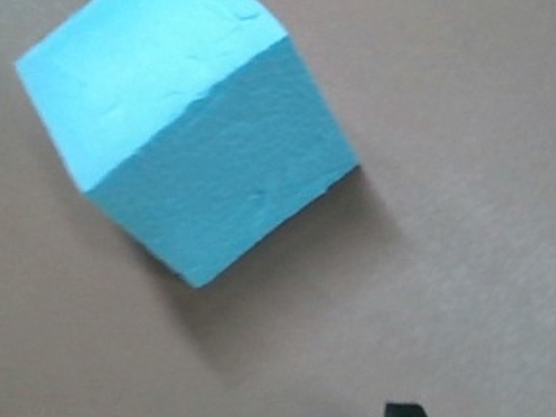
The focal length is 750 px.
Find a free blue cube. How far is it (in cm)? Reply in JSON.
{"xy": [188, 107], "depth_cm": 17.3}
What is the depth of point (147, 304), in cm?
22.3
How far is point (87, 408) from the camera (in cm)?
21.2
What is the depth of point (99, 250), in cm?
24.2
